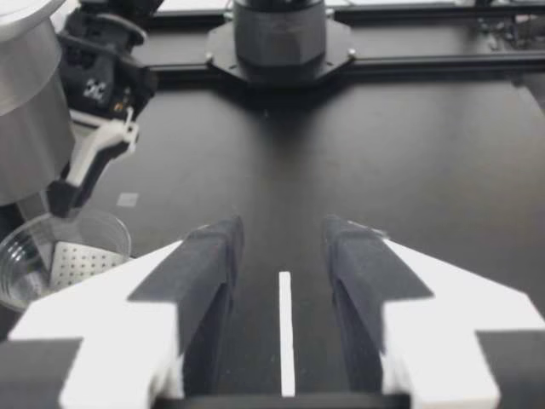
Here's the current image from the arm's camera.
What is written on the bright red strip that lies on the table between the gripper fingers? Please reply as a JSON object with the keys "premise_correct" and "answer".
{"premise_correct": false, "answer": "The strip between the gripper fingers is white rather than red, and no writing is visible on it."}
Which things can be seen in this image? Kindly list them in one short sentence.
Visible are two gripper fingers, a dark table, a white strip, a clear round container, a metallic cylindrical object and a dark equipment base.
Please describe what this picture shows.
The picture shows a view between two black and white gripper fingers over a dark tabletop, with a clear round container and a metallic cylindrical object at the left and the base of a piece of equipment at the back.
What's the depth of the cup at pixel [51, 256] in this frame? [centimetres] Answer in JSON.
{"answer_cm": 45.2}
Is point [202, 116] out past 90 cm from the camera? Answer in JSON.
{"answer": false}
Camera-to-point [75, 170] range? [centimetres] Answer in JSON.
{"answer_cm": 36.4}
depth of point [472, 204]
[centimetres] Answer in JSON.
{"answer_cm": 53.9}
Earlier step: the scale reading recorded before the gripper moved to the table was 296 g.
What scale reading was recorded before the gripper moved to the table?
296 g.
